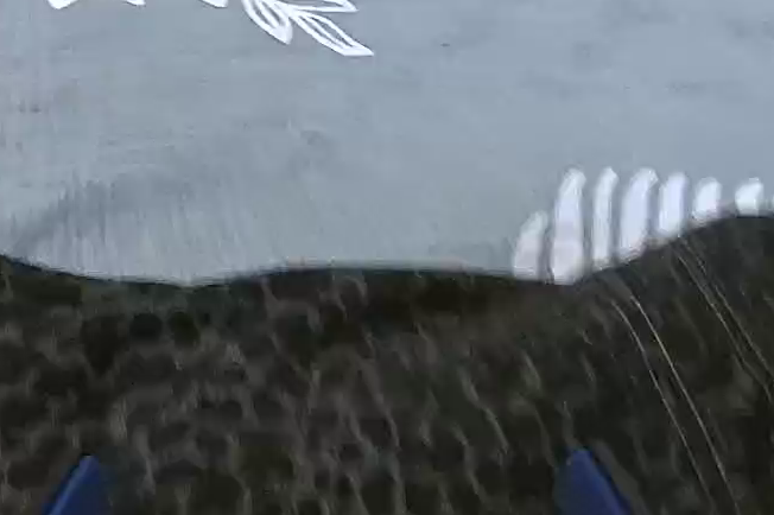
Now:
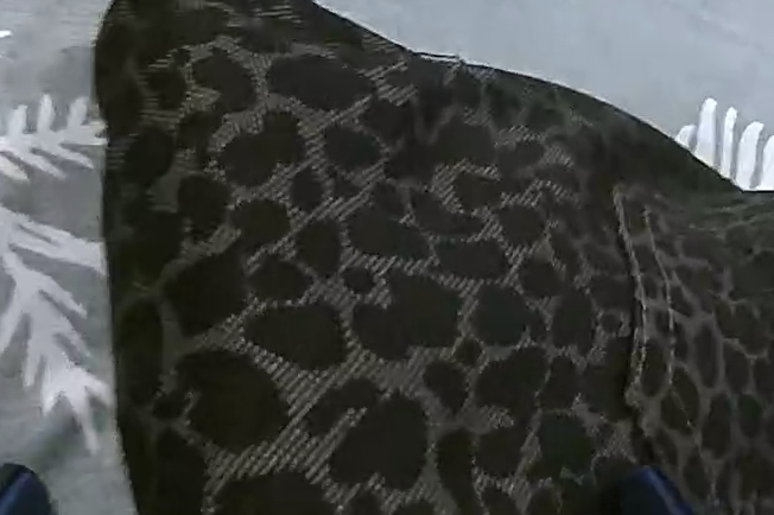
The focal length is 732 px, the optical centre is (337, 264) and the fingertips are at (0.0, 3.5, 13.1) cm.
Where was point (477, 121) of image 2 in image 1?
[157, 351]
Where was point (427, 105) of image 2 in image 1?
[100, 355]
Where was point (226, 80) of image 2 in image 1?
out of view
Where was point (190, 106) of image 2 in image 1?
out of view
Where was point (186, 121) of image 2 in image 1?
out of view
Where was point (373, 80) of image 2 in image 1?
[44, 350]
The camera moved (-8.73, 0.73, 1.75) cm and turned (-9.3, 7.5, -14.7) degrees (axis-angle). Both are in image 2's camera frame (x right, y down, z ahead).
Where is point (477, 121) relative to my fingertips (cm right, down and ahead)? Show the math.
Match in image 1: (157, 351)
Lens distortion: small
Corrected for the turn = (157, 351) rotated by (9.3, -7.5, 14.7) degrees = (51, 171)
Parallax in x = 51 - 477 = -426 px
Pixels from centre = 51 - 337 = -286 px
Depth = (focal length * move right - pixels from centre * move ahead) / parallax = (732 * (-8.73) - (-286) * 1.75) / (-426) = (-6390.36 - (-500.5)) / (-426) = -5889.86 / (-426) = 13.8 cm
Right of the camera = (x - centre x) * depth / focal length = (477 - 337) * 13.8 / 732 = 2.6 cm
Down from the camera = (y - centre y) * depth / focal length = (121 - 264) * 13.8 / 732 = -2.7 cm
From the fingertips = (right, down, depth) - fingertips = (2.6, -2.7, 13.8) - (0.0, 3.5, 13.1) = (2.6, -6.2, 0.7) cm
Between the fingers? no
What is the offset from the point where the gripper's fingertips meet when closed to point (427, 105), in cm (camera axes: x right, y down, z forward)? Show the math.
Match in image 1: (100, 355)
Lens distortion: small
Corrected for the turn = (100, 355) rotated by (9.3, -7.5, 14.7) degrees = (-11, 159)
Parallax in x = -11 - 427 = -438 px
Pixels from centre = -11 - 337 = -348 px
Depth = (focal length * move right - pixels from centre * move ahead) / parallax = (732 * (-8.73) - (-348) * 1.75) / (-438) = (-6390.36 - (-609)) / (-438) = -5781.36 / (-438) = 13.2 cm
Right of the camera = (x - centre x) * depth / focal length = (427 - 337) * 13.2 / 732 = 1.6 cm
Down from the camera = (y - centre y) * depth / focal length = (105 - 264) * 13.2 / 732 = -2.9 cm
From the fingertips = (right, down, depth) - fingertips = (1.6, -2.9, 13.2) - (0.0, 3.5, 13.1) = (1.6, -6.4, 0.1) cm
Between the fingers? no
